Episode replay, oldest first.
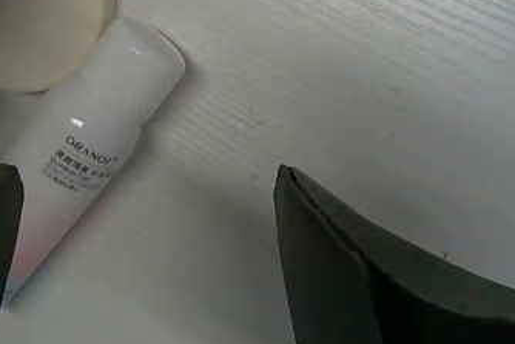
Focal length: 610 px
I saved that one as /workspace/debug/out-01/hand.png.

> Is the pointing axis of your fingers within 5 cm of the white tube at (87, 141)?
no
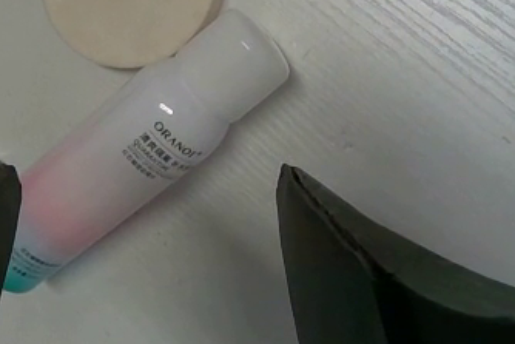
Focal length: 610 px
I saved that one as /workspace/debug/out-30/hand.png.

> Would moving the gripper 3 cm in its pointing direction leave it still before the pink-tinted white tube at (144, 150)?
yes
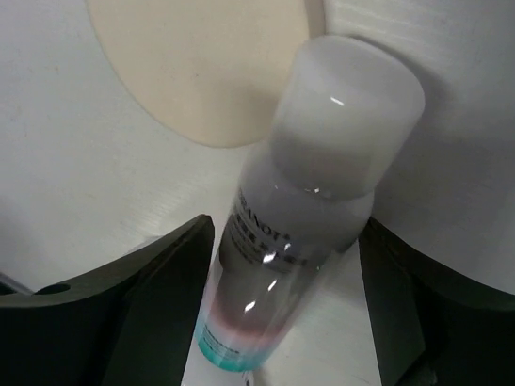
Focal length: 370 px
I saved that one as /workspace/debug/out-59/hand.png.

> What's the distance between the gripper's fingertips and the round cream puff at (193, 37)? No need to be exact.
Close to 8 cm.
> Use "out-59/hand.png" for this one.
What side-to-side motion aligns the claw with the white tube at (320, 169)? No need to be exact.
Best guess: 1 cm to the right.
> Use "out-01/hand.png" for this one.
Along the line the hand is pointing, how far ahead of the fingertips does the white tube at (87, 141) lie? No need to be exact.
6 cm.
